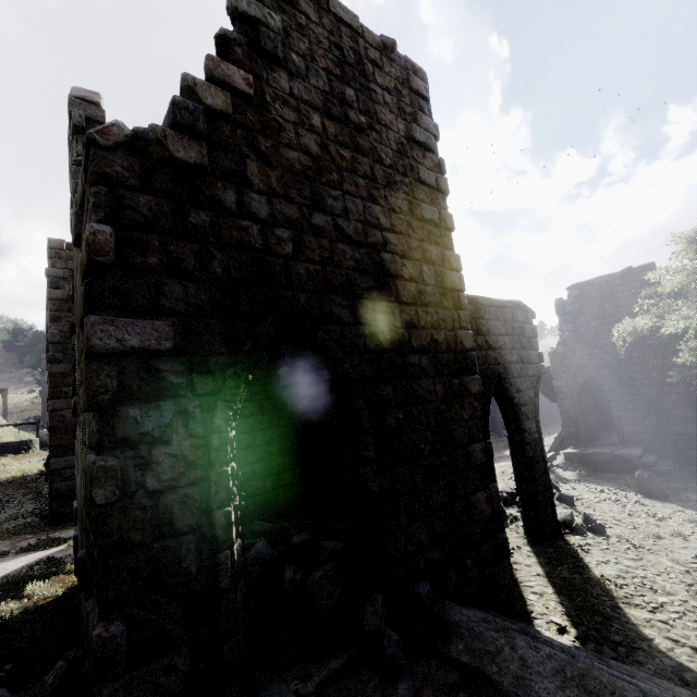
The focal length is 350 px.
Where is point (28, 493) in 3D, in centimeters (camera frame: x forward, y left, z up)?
(1622, 1488, -677)

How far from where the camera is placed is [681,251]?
14.7 metres

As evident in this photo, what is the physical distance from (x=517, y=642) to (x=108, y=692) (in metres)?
4.00

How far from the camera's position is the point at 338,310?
4.85 metres

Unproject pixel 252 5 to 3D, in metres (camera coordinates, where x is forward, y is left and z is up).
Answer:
(4.76, 1.32, 4.68)

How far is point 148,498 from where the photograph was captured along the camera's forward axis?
121 inches

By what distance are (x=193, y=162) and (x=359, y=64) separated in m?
4.25

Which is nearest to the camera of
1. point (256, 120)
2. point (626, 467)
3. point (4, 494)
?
point (256, 120)

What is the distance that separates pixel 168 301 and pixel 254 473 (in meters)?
7.00

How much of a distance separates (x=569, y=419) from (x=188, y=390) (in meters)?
24.2

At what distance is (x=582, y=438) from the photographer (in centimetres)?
2116

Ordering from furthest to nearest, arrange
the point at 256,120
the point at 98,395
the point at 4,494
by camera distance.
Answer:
the point at 4,494, the point at 256,120, the point at 98,395

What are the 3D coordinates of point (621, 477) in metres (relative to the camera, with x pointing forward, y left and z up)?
(16.67, -13.05, -6.17)

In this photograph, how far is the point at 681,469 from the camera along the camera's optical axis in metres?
16.7

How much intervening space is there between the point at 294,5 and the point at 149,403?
20.6 ft

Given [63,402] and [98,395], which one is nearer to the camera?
[98,395]

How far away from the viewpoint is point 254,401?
9672 millimetres

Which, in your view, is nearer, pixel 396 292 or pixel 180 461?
pixel 180 461

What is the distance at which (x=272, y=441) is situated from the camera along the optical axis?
32.1 ft

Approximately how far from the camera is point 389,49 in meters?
6.82

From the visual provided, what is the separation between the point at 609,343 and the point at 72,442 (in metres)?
26.7

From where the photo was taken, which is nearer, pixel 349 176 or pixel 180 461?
pixel 180 461

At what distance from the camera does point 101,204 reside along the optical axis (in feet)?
10.7
